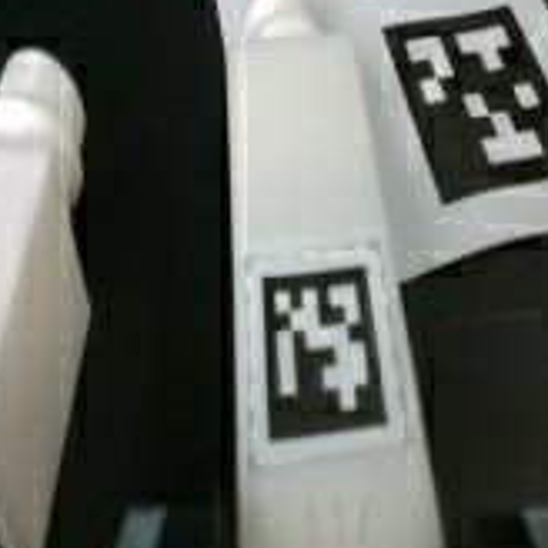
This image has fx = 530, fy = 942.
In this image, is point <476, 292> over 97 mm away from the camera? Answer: Yes
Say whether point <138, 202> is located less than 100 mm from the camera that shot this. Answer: No
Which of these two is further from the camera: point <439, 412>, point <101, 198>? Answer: Point <101, 198>
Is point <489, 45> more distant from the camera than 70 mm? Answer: Yes
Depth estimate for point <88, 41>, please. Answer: About 177 mm
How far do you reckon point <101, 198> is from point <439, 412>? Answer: About 95 mm
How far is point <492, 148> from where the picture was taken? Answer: About 155 mm
